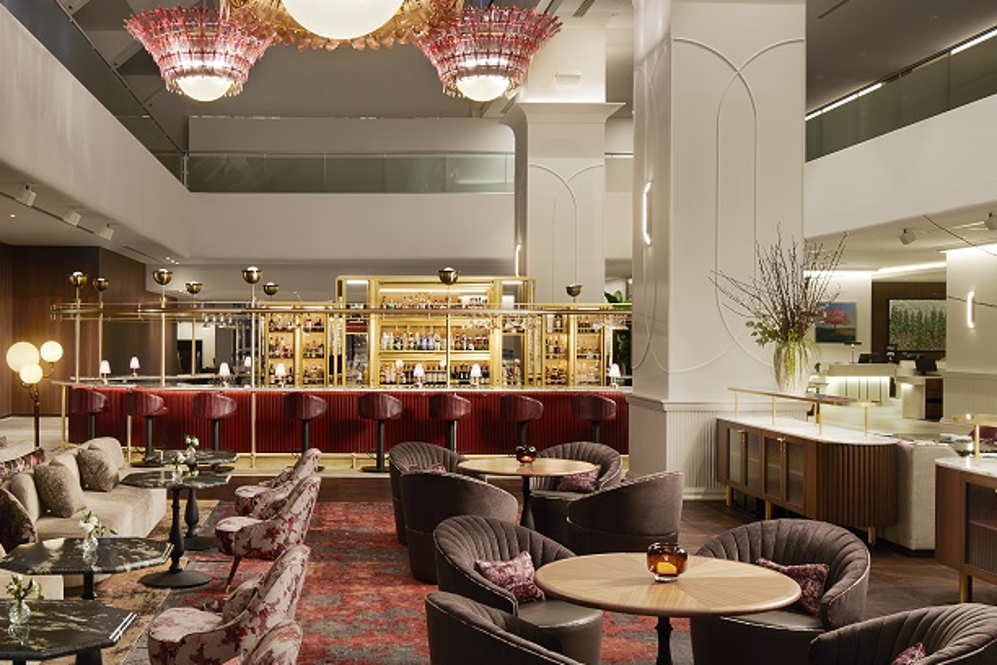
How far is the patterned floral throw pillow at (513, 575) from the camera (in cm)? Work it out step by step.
Opposite edges: (475, 571), (532, 560)
Physical size ≈ 28.7 cm
Size in the image = √((532 − 475)² + (571 − 560)²) = 58 px
Focal length ≈ 1130 px
Depth = focal length × physical size ÷ size in the image = 1130 × 28.7 ÷ 58 = 559.2 cm
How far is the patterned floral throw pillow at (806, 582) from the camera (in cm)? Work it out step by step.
Opposite edges: (756, 565), (828, 565)
Physical size ≈ 32.5 cm
Size in the image = 828 − 756 = 72 px
Depth = focal length × physical size ÷ size in the image = 1130 × 32.5 ÷ 72 = 510.1 cm
